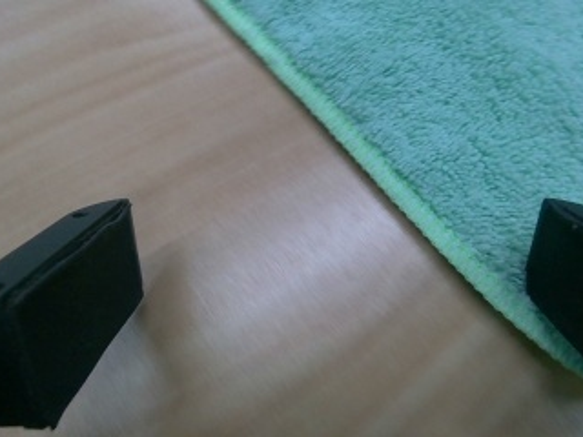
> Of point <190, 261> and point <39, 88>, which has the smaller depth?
point <190, 261>
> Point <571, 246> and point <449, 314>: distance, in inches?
1.3
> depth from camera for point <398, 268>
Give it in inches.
3.9
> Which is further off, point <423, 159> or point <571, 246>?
point <423, 159>
